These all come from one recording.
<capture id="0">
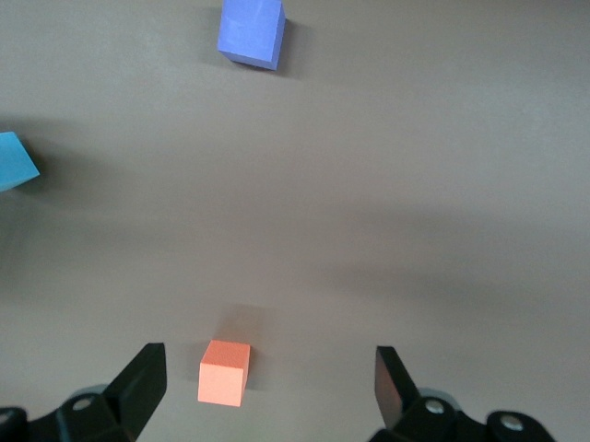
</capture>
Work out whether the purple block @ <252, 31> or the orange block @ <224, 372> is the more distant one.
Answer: The orange block.
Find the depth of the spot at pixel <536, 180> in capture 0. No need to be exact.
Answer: 18 inches.
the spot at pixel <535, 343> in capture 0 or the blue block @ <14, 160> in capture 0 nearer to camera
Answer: The blue block @ <14, 160> in capture 0.
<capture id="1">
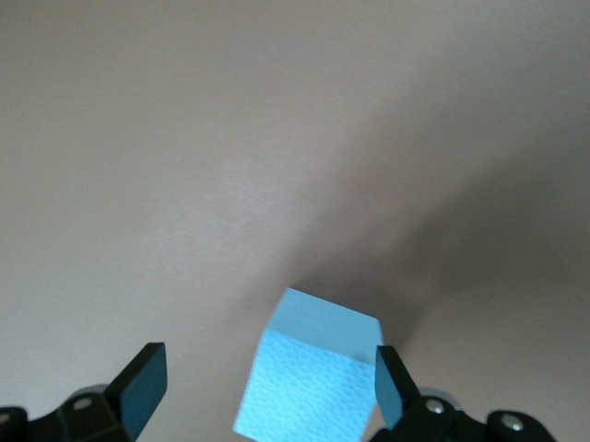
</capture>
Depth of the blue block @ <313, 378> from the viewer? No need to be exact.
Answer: 6 inches.
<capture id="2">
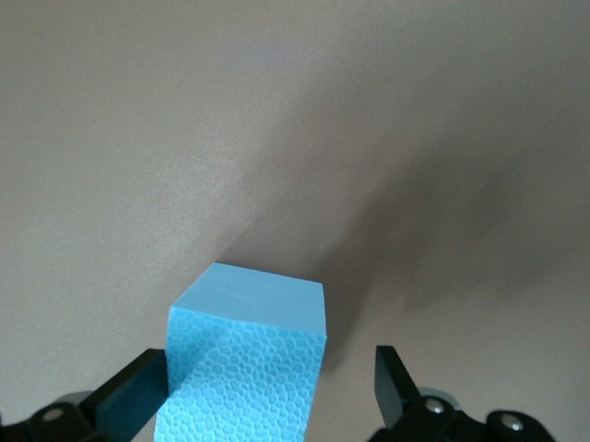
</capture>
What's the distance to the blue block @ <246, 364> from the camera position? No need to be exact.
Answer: 5 inches.
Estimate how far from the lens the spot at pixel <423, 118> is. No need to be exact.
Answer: 7 inches.
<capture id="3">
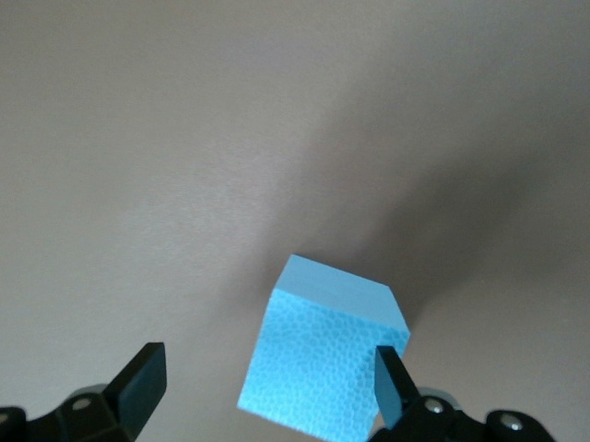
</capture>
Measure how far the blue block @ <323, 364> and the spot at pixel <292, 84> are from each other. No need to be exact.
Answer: 6 inches.
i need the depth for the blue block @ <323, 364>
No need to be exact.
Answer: 6 inches.
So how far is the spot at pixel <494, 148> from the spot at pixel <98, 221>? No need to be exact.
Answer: 9 inches.
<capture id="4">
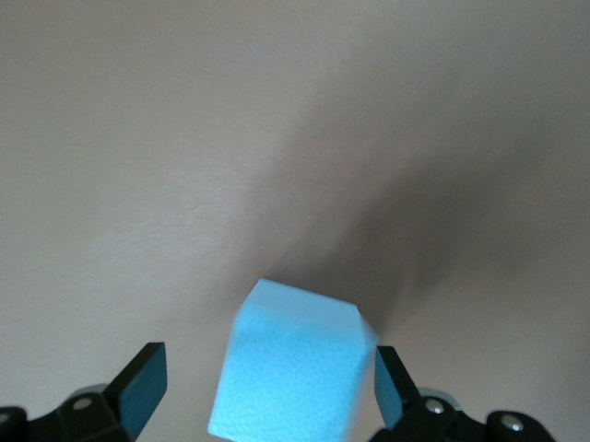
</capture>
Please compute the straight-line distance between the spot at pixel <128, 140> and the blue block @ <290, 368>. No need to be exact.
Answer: 6 inches.
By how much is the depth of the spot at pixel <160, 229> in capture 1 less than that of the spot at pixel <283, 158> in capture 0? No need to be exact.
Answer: 9 inches.
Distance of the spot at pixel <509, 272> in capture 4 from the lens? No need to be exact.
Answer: 8 inches.
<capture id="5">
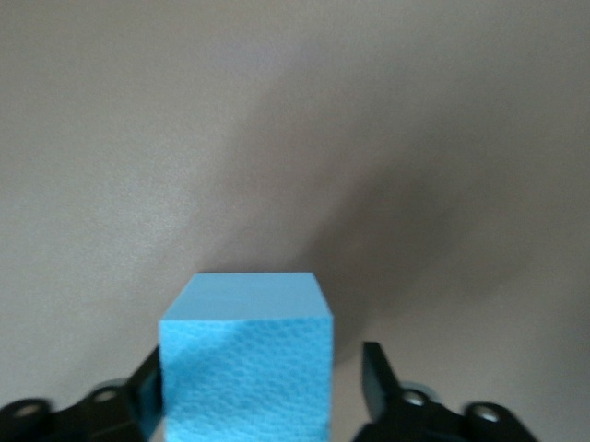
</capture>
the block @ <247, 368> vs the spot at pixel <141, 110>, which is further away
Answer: The spot at pixel <141, 110>.
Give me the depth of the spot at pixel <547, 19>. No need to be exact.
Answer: 7 inches.
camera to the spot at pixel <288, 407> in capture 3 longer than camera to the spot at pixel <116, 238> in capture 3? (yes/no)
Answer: No.
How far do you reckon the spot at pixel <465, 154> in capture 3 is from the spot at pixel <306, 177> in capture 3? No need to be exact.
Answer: 3 inches.
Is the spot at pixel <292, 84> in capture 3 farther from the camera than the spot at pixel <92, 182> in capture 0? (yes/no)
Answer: No.
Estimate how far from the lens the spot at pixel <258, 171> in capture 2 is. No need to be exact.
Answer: 7 inches.
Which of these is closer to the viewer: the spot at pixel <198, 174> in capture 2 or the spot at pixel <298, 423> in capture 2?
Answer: The spot at pixel <298, 423> in capture 2.
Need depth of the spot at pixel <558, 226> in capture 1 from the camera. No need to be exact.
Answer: 8 inches.
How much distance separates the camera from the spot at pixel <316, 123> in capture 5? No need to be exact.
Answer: 7 inches.
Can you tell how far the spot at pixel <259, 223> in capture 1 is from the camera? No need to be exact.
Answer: 9 inches.
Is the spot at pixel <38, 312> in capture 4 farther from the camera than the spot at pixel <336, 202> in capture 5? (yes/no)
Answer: Yes.
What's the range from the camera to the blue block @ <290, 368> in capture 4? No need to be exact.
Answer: 6 inches.
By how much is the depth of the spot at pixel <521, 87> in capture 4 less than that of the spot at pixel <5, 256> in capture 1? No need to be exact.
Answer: 2 inches.
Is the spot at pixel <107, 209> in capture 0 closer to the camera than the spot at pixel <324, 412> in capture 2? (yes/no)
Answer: No.
